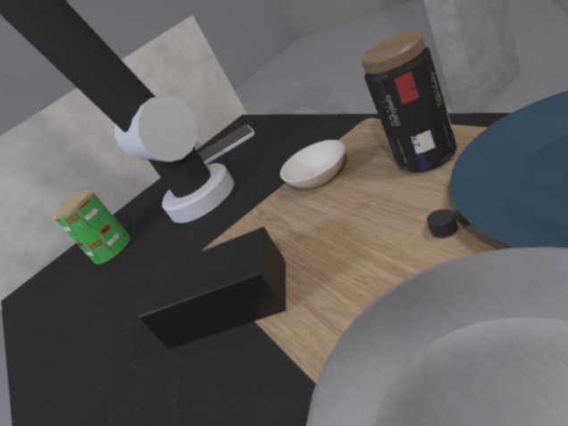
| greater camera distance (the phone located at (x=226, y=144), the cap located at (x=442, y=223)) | The phone. |
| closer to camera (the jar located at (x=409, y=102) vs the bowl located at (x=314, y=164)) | The jar. |
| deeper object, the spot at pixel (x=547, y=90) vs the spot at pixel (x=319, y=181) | The spot at pixel (x=547, y=90). |
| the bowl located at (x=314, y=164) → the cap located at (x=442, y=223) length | 10.2 inches. |
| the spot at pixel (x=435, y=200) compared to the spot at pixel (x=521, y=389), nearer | The spot at pixel (x=521, y=389). |
